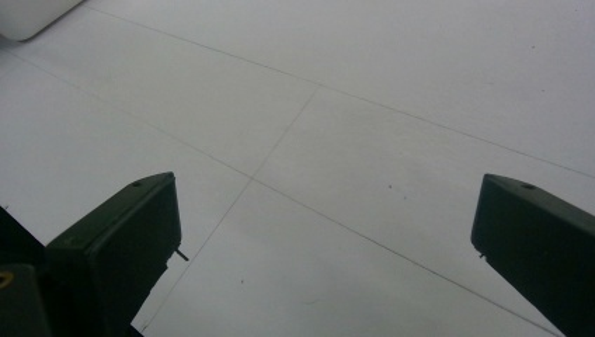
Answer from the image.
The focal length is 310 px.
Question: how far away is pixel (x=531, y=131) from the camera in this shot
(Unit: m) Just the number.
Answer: 0.193

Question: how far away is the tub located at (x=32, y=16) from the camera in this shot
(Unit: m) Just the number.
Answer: 0.324

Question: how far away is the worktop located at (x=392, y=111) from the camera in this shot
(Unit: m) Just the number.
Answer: 0.217

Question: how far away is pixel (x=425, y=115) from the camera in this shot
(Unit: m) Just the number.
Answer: 0.211

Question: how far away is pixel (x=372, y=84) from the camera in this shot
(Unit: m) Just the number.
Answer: 0.232

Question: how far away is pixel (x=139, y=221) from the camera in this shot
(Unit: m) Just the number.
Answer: 0.071

